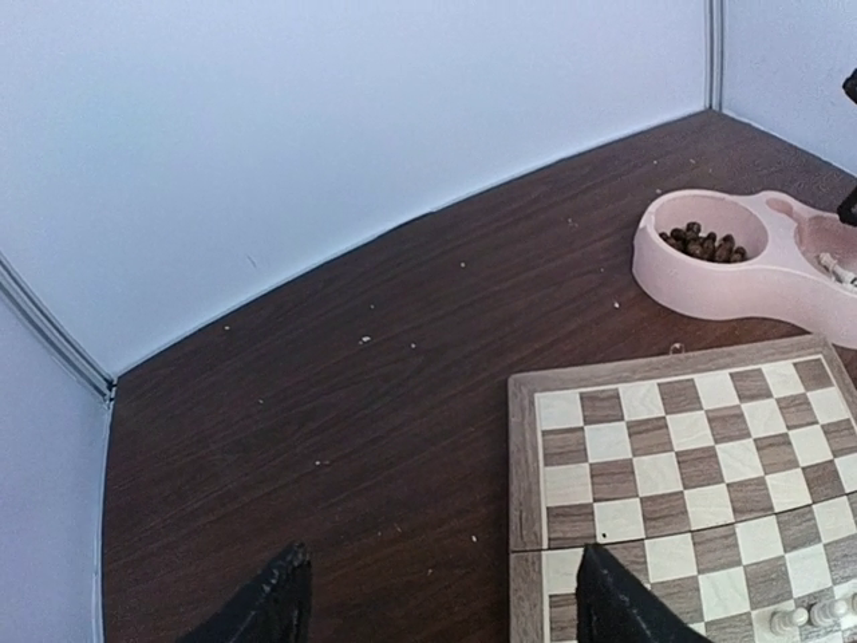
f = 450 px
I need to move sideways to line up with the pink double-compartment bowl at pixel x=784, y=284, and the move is 30.5 centimetres right.
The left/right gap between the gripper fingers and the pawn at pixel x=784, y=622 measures 19.9 centimetres right.
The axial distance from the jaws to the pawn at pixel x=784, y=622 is 2.8 centimetres.
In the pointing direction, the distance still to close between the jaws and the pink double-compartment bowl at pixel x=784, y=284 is 25.4 centimetres.
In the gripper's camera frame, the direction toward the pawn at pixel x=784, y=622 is down.
